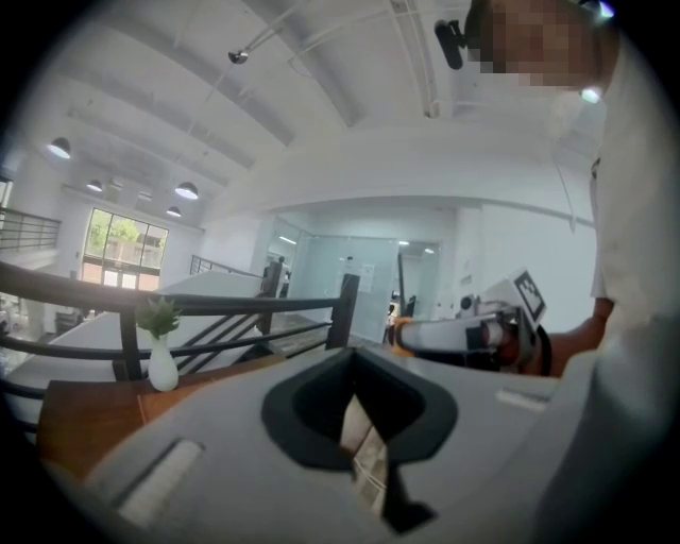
How far from the camera would you say the point at (x=402, y=140) is, in meters? Answer in a sentence.
Judging by eye, the point at (x=402, y=140) is 1.69m from the camera.
What distance separates the point at (x=244, y=173) from the camera, in meters? Answer in a sentence.
The distance from the camera to the point at (x=244, y=173) is 3.62m.
Which is further into the scene, the point at (x=409, y=283) or the point at (x=248, y=224)? Answer in a sentence.
As for the point at (x=409, y=283) and the point at (x=248, y=224), the farther away is the point at (x=409, y=283).
What's the depth to the point at (x=271, y=199), in meters? Answer in a sentence.
The scene depth at the point at (x=271, y=199) is 2.68m.
Could you figure out which of the point at (x=220, y=210) and the point at (x=341, y=200) is farther away? Answer in a sentence.
Of the point at (x=220, y=210) and the point at (x=341, y=200), the more distant from the viewpoint is the point at (x=220, y=210).
How far apart are the point at (x=220, y=210) and the point at (x=341, y=200) in real space, point to point, in meters? Answer in a sentence.
The distance separating the point at (x=220, y=210) and the point at (x=341, y=200) is roughly 4.39m.
Could you tell me how far apart the point at (x=244, y=173) and the point at (x=248, y=224) really are, in meters? Answer in a sentence.
The real-world distance between the point at (x=244, y=173) and the point at (x=248, y=224) is approximately 1.70m.
Distance between the point at (x=409, y=283) and the point at (x=271, y=199) please
[meters] Answer in a sentence.
The point at (x=409, y=283) and the point at (x=271, y=199) sit about 3.66m from each other.
